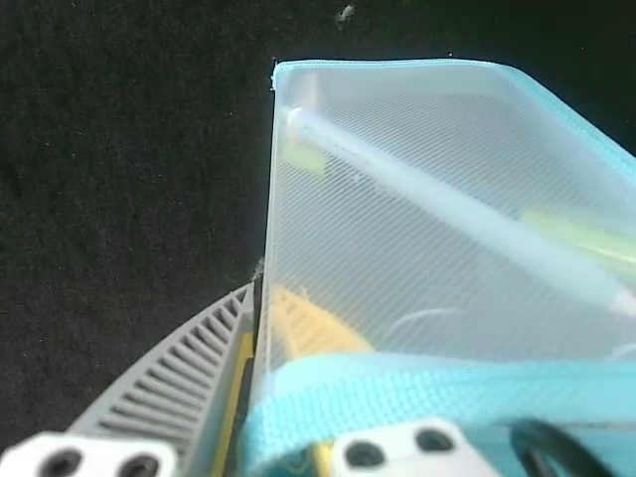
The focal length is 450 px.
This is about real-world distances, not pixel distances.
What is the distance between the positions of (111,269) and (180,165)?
70mm

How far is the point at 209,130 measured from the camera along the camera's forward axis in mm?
245

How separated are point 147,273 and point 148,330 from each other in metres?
0.03

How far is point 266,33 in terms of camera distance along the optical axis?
23.9 centimetres

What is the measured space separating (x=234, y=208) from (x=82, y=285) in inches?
3.77

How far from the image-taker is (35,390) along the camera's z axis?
26.0 centimetres

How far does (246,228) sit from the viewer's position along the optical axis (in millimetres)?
251

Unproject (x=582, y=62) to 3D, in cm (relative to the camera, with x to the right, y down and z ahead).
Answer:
(14.7, -9.1, 24.2)

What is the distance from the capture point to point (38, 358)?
26.0 cm

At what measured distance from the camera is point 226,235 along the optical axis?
0.825ft

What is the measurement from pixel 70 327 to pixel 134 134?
11.5 centimetres

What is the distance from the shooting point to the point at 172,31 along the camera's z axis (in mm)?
239

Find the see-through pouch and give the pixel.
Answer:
(417, 249)

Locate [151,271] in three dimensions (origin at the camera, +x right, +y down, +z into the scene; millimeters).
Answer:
(-87, 22, 254)

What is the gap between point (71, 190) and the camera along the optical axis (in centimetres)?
24.9
